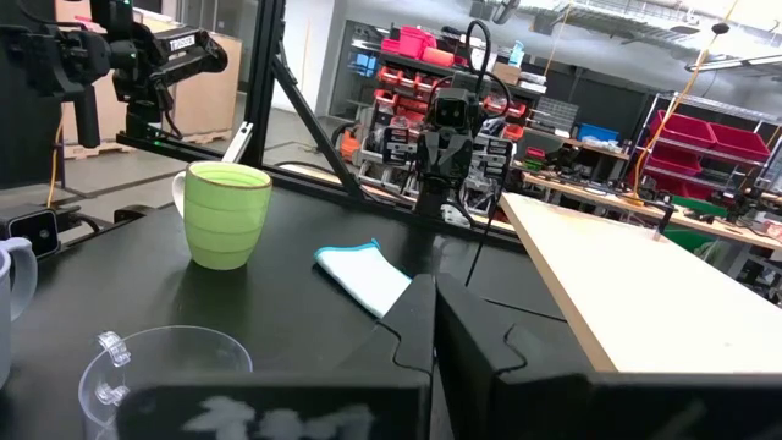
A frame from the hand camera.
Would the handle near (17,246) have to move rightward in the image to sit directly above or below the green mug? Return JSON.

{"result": "yes"}

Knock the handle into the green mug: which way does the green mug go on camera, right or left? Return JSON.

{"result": "right"}

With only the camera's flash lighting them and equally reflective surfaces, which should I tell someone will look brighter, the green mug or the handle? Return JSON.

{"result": "the handle"}

